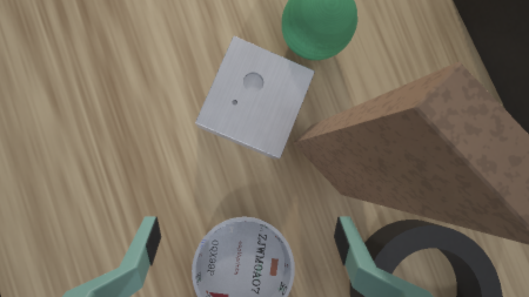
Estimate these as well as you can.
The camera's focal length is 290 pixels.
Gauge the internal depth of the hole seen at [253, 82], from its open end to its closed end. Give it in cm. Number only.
0.5
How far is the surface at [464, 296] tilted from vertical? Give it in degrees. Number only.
0
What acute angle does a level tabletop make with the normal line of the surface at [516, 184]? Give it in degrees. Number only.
90
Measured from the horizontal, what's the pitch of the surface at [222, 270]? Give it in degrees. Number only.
0
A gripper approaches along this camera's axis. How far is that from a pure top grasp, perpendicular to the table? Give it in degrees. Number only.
9
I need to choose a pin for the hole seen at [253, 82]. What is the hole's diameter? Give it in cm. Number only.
1.5
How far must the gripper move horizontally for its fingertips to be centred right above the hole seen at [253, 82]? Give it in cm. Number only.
9.2
